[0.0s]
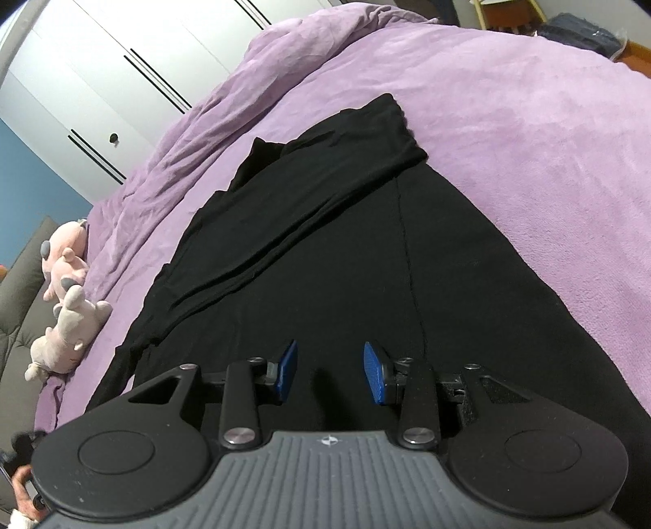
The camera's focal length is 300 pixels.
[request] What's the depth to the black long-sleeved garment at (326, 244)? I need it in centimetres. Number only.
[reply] 22.8
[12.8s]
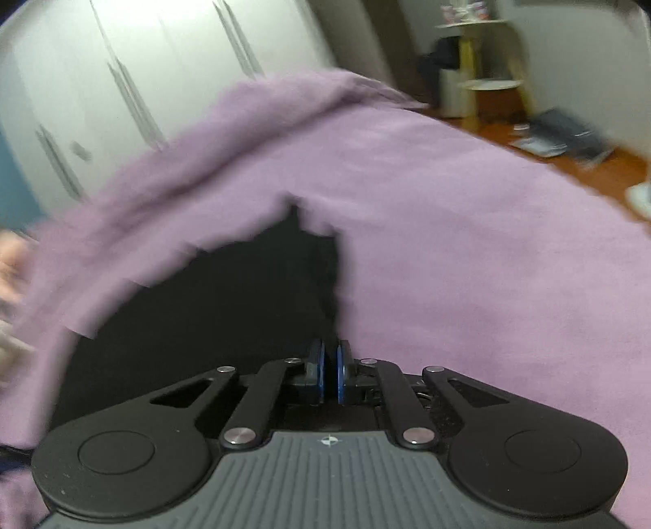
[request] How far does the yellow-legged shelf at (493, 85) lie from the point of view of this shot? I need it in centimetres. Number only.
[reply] 132.0
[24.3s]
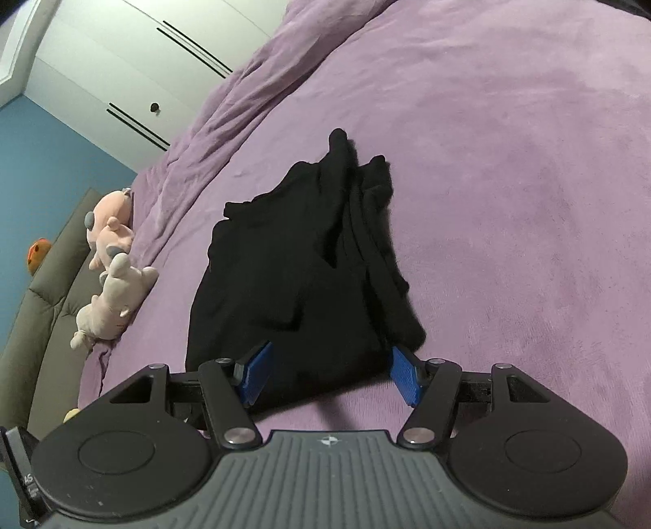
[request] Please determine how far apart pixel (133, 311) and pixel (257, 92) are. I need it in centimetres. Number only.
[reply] 72.8
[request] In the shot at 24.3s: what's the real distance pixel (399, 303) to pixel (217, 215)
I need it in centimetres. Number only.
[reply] 49.9
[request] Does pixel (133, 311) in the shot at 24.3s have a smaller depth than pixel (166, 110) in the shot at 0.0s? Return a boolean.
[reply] true
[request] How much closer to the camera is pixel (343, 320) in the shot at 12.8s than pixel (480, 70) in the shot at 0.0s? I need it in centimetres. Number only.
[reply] 4.7
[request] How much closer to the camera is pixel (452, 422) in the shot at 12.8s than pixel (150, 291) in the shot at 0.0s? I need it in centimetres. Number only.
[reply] 39.9
